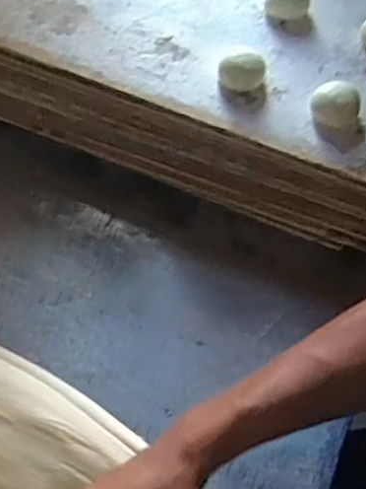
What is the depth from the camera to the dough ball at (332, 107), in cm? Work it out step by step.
Opposite edges: (309, 104), (361, 104)
True size parallel to the image plane ≈ 4.6 cm
Apparent size = 361 - 309 = 52 px
Focal length ≈ 600 px
Depth = focal length × true size / apparent size = 600 × 4.6 / 52 = 53.1 cm
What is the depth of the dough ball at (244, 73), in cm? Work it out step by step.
Opposite edges: (217, 72), (266, 72)
True size parallel to the image plane ≈ 4.5 cm
Apparent size = 266 - 217 = 49 px
Depth = focal length × true size / apparent size = 600 × 4.5 / 49 = 55.1 cm
